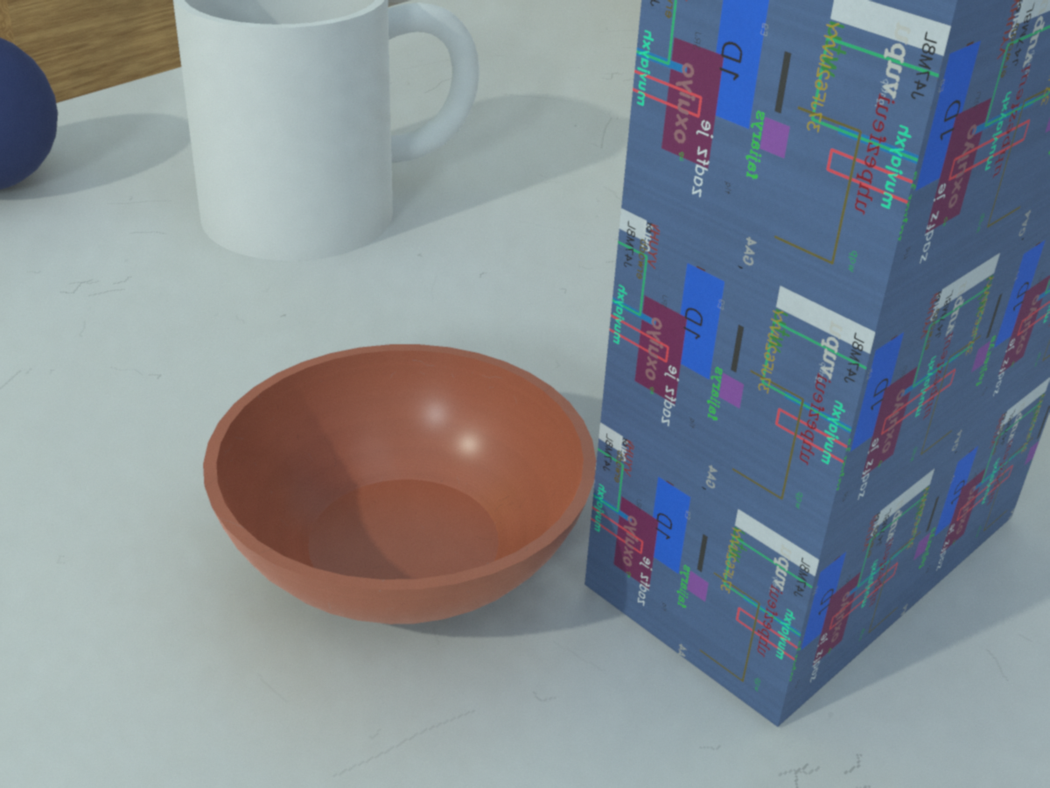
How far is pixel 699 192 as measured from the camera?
226mm

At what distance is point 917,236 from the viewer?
0.204 metres

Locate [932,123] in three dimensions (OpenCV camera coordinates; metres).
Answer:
(0.062, -0.041, 0.189)

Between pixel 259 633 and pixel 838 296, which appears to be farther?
pixel 259 633

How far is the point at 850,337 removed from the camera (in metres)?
0.214

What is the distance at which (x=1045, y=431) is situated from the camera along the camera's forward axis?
364 millimetres

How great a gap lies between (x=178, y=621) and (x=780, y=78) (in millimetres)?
182

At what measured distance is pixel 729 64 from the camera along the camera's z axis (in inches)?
8.28

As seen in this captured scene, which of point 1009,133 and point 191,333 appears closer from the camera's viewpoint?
point 1009,133

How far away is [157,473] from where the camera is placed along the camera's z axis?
33.1 cm

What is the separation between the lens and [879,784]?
0.259 metres

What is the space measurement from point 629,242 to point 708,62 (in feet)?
0.141

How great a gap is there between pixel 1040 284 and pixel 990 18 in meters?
0.089

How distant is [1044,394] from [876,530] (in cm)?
7.3

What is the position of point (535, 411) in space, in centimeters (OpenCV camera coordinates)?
(0.3, 0.4, 31.7)

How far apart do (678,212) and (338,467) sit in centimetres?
13.1

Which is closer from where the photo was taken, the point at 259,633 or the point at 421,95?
the point at 259,633

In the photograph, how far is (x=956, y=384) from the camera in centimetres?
25.1

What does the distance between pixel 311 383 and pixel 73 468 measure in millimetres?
70

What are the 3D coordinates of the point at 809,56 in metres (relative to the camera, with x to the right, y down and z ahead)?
(0.046, -0.054, 0.198)

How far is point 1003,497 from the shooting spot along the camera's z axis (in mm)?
315

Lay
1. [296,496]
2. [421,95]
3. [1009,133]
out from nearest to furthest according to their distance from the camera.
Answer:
[1009,133] → [296,496] → [421,95]

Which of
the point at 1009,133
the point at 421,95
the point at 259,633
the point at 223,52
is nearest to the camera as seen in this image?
the point at 1009,133
